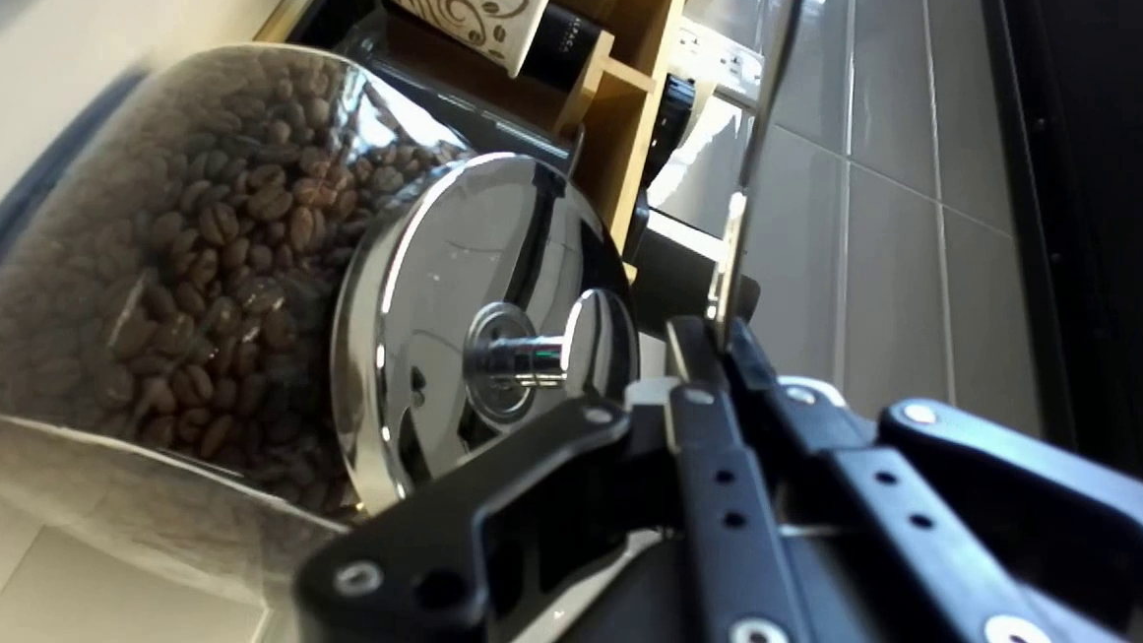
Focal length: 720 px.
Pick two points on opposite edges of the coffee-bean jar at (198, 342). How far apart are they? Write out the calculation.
Actual size ≈ 15.6 cm
Endpoints: (102, 546), (335, 56)
Apparent size = sqrt((335 - 102)^2 + (546 - 56)^2) = 543 px
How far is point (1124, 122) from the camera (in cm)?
65.4
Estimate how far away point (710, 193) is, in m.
0.58
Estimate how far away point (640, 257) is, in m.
0.38
